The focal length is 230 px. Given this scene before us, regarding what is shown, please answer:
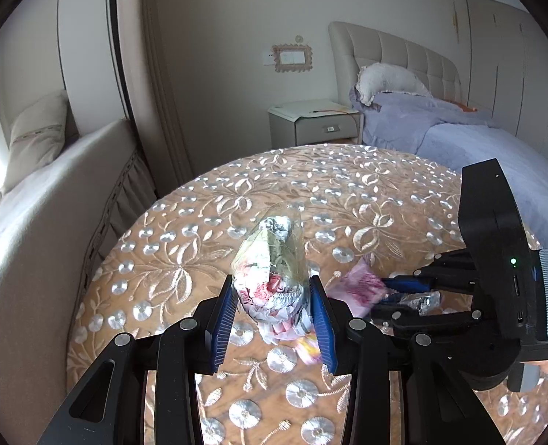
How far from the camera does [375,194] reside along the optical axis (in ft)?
1.063

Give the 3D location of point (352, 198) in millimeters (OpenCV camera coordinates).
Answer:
(116, -35, 317)

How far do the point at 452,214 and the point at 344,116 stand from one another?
106.0 cm

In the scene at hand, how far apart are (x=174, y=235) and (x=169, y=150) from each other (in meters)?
0.683

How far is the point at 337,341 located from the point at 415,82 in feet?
6.158

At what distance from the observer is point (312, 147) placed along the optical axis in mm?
479

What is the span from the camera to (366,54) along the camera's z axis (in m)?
1.147

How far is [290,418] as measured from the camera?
0.119 metres

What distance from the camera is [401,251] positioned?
0.233 meters

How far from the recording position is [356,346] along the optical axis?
0.067 metres

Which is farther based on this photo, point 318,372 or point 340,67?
point 340,67

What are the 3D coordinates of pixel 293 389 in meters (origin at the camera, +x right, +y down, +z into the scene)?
(0.015, 0.128, 0.137)

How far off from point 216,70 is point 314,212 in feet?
3.924

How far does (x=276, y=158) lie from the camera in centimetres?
43.8

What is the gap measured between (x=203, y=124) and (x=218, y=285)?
123.4 centimetres

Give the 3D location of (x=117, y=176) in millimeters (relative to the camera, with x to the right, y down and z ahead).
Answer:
(-430, -130, 500)

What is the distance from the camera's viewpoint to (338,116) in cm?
112.9

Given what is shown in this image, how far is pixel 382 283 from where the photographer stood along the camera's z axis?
0.173 m

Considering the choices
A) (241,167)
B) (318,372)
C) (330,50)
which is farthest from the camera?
(330,50)

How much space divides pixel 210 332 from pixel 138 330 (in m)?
0.171

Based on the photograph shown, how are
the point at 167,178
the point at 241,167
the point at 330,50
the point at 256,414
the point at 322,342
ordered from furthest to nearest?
the point at 330,50
the point at 167,178
the point at 241,167
the point at 256,414
the point at 322,342

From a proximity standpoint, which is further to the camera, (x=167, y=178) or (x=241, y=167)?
(x=167, y=178)

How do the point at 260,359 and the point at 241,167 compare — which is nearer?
the point at 260,359
